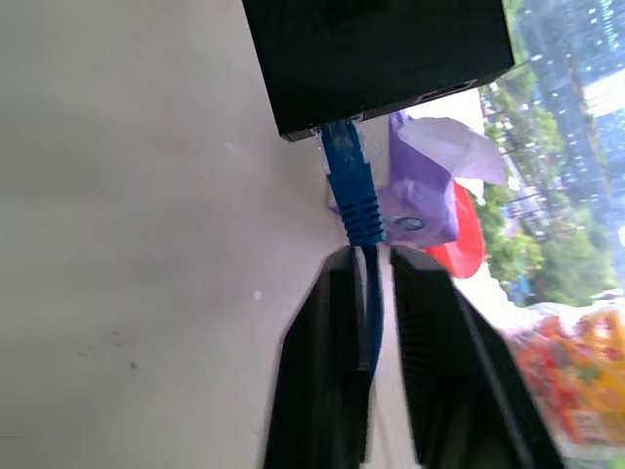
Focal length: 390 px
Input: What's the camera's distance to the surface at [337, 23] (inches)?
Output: 3.3
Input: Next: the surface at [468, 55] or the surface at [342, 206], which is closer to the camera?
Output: surface at [468, 55]
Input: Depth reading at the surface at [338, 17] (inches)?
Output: 3.2
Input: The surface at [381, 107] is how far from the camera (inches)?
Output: 3.4
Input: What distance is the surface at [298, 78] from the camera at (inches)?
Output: 3.4
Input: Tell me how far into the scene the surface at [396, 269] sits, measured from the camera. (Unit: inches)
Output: 3.5
